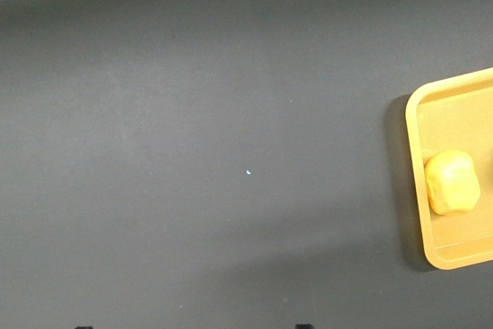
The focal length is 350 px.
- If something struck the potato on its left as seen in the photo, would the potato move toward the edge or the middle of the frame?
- the edge
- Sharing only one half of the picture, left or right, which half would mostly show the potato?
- right
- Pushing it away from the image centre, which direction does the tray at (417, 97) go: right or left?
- right
